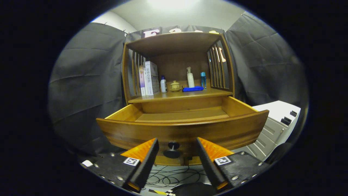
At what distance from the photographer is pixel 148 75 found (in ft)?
1.68

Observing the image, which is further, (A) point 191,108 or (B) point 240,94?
(B) point 240,94

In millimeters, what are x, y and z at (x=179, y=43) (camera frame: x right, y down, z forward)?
(23, -429, 456)

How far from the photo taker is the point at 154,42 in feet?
1.32

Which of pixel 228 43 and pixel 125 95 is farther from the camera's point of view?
pixel 228 43

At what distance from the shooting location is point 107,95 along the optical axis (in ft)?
2.55

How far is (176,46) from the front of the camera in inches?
19.97

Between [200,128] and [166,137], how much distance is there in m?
0.07

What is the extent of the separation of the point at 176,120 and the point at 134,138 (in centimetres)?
24.6

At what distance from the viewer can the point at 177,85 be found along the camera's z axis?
0.61 meters

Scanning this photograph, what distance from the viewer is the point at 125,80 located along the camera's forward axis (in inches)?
15.12

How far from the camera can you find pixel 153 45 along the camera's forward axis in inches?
17.83

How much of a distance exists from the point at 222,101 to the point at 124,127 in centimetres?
47.8

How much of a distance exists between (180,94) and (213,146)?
0.38m

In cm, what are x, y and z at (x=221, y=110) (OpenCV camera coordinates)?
(25.7, 5.7, 45.5)

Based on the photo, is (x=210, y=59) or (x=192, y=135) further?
(x=210, y=59)

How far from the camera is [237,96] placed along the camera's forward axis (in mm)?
1096
